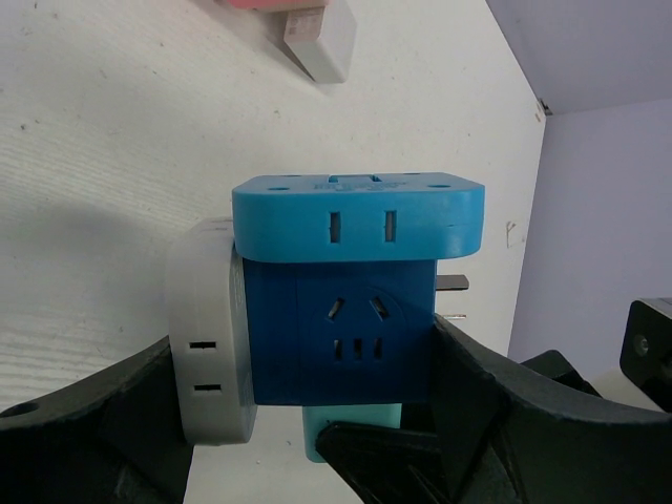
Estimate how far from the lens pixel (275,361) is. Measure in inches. About 5.0 inches from the camera.
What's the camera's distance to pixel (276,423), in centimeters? About 32.6 centimeters from the camera.
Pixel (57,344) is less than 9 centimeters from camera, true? No
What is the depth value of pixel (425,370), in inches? Around 5.1 inches.
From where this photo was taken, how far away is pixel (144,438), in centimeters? Roughly 9.7 centimeters from the viewpoint.
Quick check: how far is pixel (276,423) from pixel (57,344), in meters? About 0.174 meters, straight-line.
